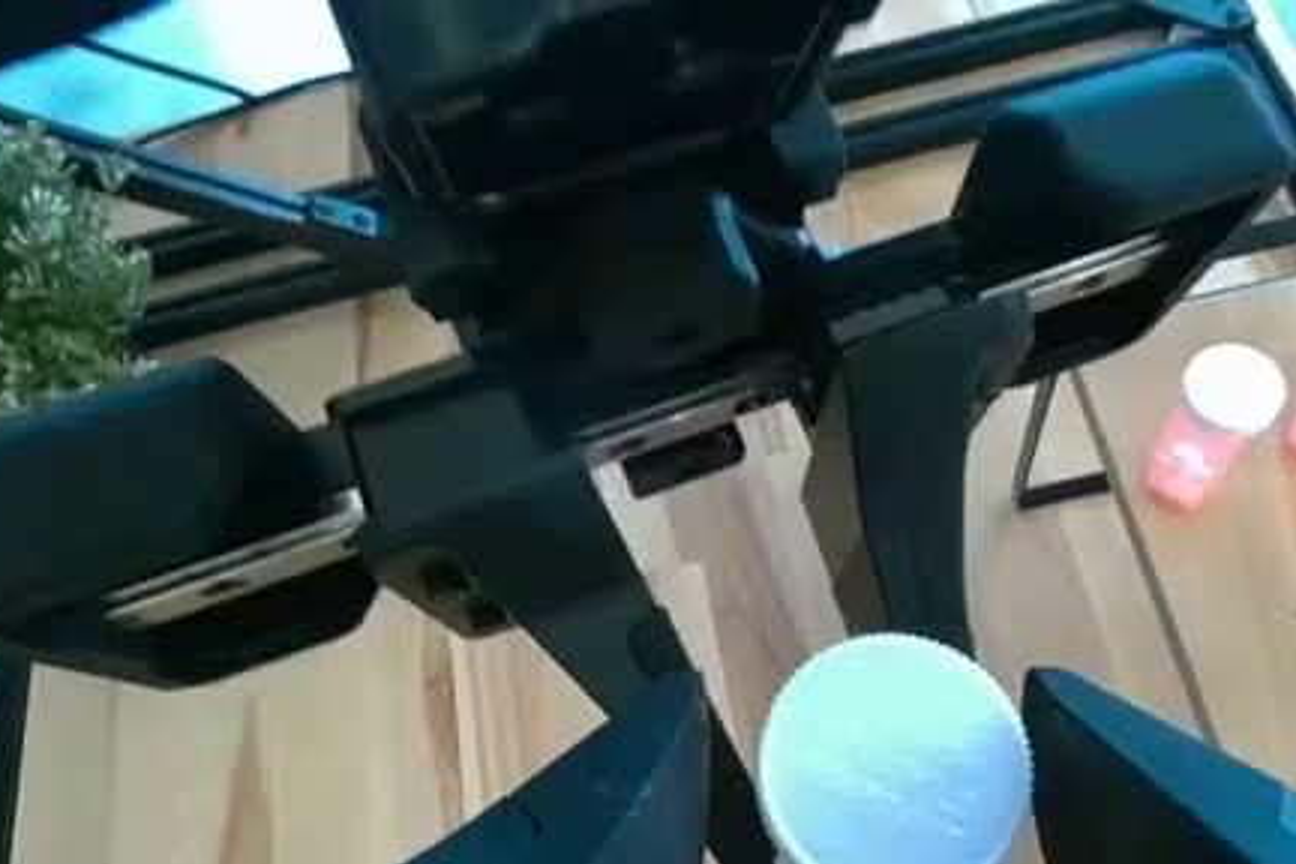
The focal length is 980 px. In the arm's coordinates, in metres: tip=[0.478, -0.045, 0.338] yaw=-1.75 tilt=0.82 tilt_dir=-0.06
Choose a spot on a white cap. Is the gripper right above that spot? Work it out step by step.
White cap: pixel (898, 763)
Spot straight below the gripper: (884, 706)
Offset right in the picture ≈ 0.002 m
Offset up in the picture ≈ -0.010 m
Picture right, in the arm's axes = (cos(yaw), sin(yaw)) = (cos(-1.75), sin(-1.75)) = (-0.178, -0.984)
Picture up, in the arm's axes = (-sin(yaw), cos(yaw)) = (0.984, -0.178)
Move = offset right × picture right + offset up × picture up = 0.002 × (-0.178, -0.984) + (-0.010) × (0.984, -0.178) = (-0.010, 0.000) m
Target = tip + move = (0.478, -0.045) + (-0.010, 0.000) = (0.468, -0.045) m
Distance to move = √((-0.010)² + 0.000²) = 0.010 m
Lined up (within 0.02 m)? 0.010 < 0.02, so yes
